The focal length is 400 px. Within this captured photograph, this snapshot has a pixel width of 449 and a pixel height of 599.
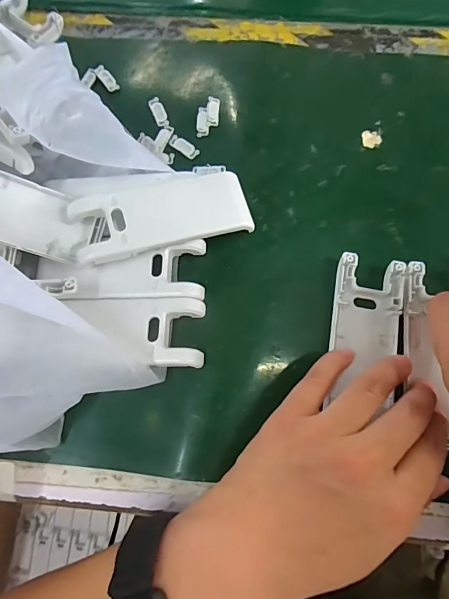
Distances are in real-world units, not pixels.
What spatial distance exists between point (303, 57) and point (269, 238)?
149mm

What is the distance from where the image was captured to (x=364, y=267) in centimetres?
24.9

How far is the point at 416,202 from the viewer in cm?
26.2

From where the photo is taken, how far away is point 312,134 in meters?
0.271

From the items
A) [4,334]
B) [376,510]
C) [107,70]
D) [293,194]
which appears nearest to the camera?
[376,510]

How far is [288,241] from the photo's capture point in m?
0.246

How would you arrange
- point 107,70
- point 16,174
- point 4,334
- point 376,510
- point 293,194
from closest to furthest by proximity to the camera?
point 376,510, point 4,334, point 16,174, point 293,194, point 107,70

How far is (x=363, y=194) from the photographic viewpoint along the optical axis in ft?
0.864

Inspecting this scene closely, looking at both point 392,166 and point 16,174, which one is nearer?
point 16,174

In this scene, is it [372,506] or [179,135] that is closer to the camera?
[372,506]

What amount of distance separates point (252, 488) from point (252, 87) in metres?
0.254

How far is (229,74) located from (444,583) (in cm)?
38.7

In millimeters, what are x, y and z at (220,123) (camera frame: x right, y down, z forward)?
(-3, -120, 271)

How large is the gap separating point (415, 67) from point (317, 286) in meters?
0.184

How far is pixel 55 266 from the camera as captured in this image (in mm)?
237

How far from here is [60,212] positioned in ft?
0.758

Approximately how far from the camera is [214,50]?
29.3 cm

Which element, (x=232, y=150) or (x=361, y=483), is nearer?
(x=361, y=483)

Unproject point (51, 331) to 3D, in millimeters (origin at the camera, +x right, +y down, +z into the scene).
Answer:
(-86, 16, 197)

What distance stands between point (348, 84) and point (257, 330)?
0.631ft

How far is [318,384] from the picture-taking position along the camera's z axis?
204 millimetres

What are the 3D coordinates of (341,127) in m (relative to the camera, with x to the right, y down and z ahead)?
(0.081, -0.119, 0.275)

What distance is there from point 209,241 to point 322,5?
1.884ft
